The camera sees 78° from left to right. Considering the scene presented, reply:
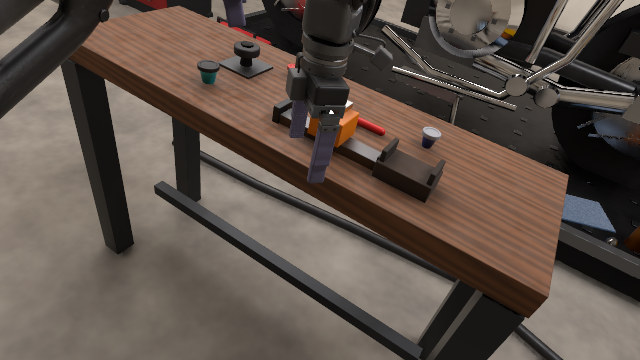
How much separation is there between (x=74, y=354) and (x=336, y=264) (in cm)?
91.4

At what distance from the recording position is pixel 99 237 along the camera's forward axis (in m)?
1.484

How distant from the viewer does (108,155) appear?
3.920 ft

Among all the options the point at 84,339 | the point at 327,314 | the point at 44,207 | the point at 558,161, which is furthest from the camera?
the point at 558,161

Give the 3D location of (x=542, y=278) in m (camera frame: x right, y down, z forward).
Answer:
(0.346, 0.153, 0.612)

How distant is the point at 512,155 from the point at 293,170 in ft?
1.670

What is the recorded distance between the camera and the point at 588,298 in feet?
5.535

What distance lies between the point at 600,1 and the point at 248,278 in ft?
7.891

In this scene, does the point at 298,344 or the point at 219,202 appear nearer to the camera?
the point at 298,344

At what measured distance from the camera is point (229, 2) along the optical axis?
538 millimetres

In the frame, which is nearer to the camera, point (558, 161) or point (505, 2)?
point (505, 2)

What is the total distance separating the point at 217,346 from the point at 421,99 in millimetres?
1978

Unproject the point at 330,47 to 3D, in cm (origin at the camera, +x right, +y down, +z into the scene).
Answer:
(1.3, -16.7, 49.6)

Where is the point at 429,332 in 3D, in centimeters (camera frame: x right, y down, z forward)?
(34.8, 48.4, 125.0)

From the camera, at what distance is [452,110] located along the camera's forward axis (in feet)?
7.242

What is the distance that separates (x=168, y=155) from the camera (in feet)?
6.298

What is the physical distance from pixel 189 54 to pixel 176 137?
55.9 cm

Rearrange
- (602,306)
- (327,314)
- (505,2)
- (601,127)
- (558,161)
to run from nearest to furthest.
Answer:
(327,314)
(602,306)
(505,2)
(601,127)
(558,161)

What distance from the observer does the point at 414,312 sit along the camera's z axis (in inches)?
58.12

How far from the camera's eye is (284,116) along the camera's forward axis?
31.67 inches

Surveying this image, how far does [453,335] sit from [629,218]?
179.5 cm

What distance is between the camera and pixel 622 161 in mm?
2146

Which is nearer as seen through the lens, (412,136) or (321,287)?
(412,136)
